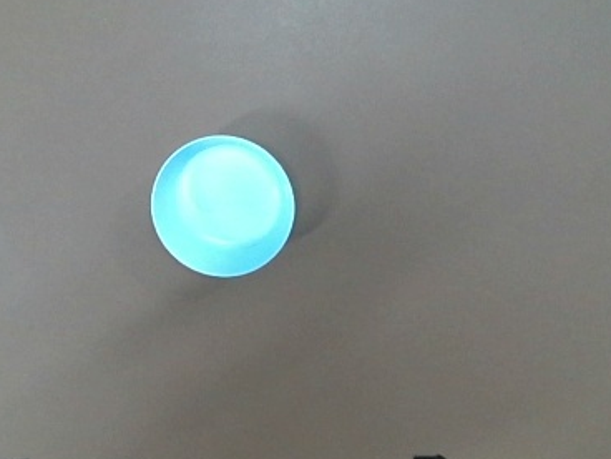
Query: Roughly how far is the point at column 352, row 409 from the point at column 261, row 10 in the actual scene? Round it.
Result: 37 centimeters
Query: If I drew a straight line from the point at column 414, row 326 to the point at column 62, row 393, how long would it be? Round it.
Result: 35 centimeters
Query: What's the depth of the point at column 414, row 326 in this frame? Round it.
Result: 60 centimeters
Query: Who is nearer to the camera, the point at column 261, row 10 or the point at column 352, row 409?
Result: the point at column 261, row 10
